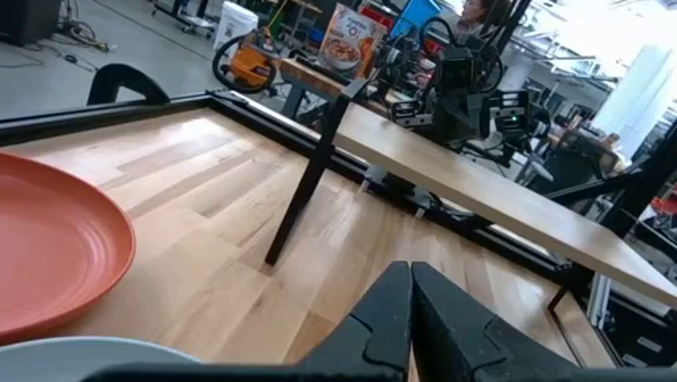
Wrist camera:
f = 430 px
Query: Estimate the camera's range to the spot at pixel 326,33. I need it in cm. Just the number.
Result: 197.6
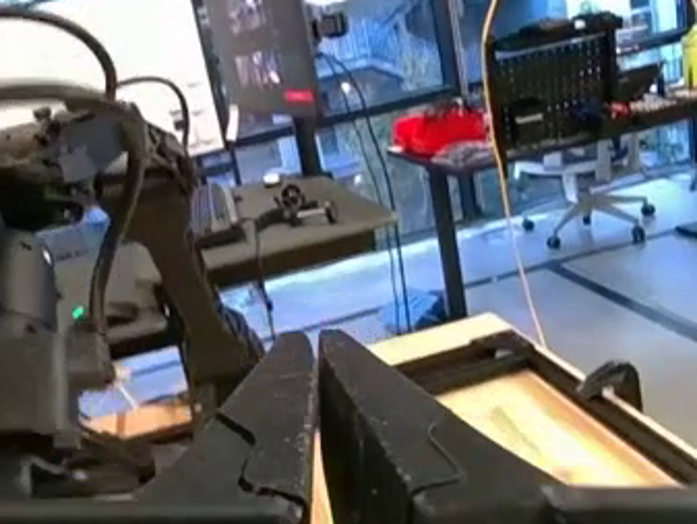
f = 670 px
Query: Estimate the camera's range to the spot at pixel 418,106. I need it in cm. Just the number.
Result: 388.2
